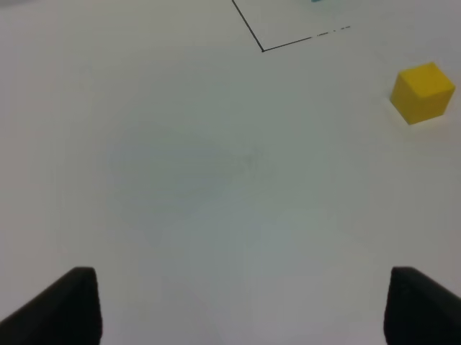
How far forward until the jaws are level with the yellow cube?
309 millimeters
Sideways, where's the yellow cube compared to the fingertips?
176 millimeters to the right
